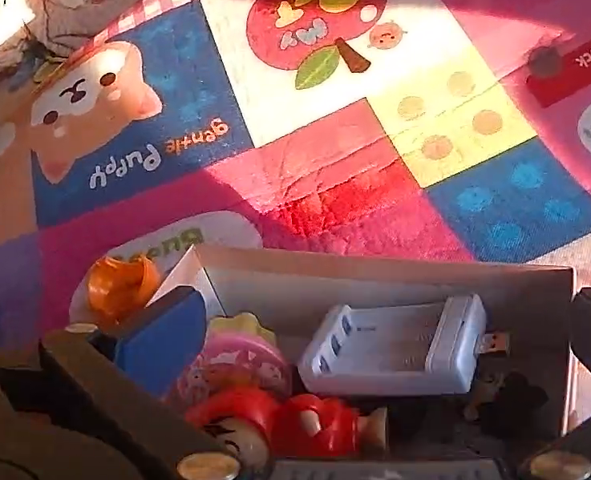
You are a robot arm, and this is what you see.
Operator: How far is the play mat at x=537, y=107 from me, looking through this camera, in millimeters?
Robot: Close to 414 millimeters.
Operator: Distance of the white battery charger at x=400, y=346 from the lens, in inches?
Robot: It's 10.2 inches away.
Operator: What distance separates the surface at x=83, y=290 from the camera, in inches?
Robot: Maybe 16.5 inches.
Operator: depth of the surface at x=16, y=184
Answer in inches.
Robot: Around 19.0 inches.
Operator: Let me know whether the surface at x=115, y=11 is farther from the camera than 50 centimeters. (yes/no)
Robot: yes
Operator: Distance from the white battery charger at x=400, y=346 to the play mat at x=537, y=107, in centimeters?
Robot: ~25.2 centimeters
